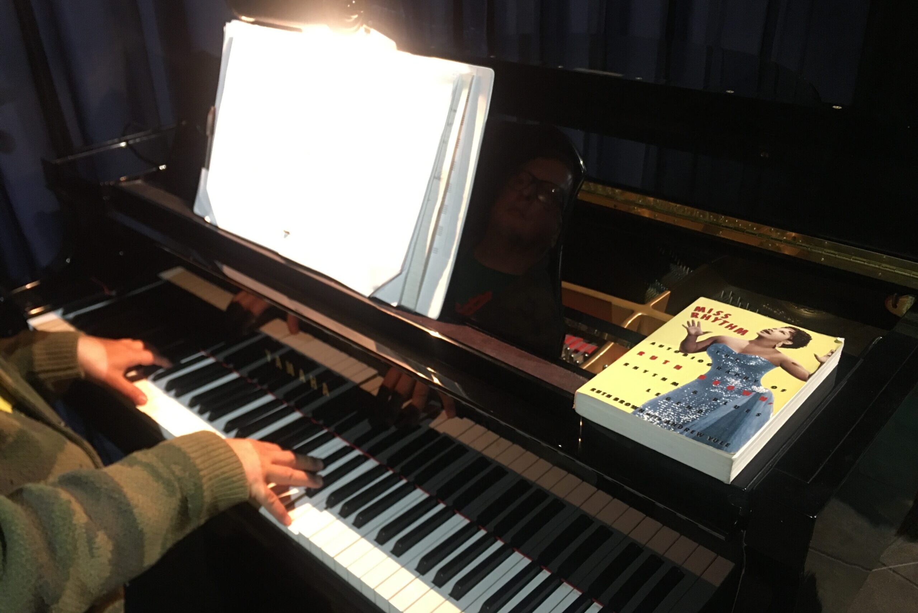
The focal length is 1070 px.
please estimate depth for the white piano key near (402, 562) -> around 100.6 centimeters
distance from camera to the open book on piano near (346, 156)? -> around 110.3 centimeters
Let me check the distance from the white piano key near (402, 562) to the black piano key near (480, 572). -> around 7.8 centimeters
